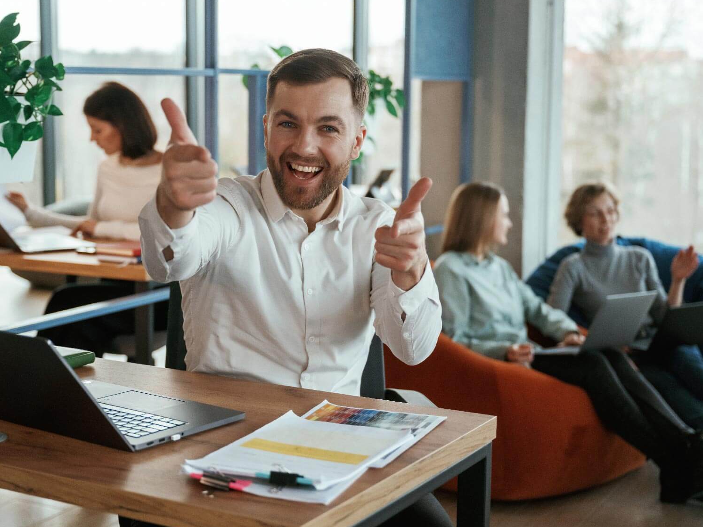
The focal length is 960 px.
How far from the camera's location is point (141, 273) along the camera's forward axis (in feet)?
9.76

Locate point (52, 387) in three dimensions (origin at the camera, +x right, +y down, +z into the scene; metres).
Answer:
(-0.41, 0.17, 1.31)

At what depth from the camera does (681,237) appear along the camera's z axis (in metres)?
5.06

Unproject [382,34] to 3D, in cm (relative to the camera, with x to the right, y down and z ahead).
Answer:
(18, -132, 555)

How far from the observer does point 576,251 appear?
4.45 meters

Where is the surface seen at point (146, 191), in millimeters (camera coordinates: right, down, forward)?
(-780, -275, 3653)

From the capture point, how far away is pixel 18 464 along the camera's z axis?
1.28 meters

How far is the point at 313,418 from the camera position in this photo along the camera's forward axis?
1.47 meters

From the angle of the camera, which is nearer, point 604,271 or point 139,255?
point 139,255

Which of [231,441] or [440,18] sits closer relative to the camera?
[231,441]

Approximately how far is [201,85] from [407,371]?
310 centimetres

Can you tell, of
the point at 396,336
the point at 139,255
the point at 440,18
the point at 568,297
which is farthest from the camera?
the point at 440,18

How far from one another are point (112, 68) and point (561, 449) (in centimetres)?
190

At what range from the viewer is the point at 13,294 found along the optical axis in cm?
663

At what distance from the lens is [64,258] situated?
3128 mm

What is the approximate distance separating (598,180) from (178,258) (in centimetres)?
337

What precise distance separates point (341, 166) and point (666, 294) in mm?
2765

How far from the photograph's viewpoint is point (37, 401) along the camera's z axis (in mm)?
1365

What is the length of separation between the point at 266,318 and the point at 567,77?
379 cm

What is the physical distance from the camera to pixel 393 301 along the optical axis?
176 cm

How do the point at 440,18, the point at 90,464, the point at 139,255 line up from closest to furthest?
the point at 90,464 < the point at 139,255 < the point at 440,18

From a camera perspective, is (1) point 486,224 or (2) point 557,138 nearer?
(1) point 486,224

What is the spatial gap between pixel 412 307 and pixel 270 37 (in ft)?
13.2
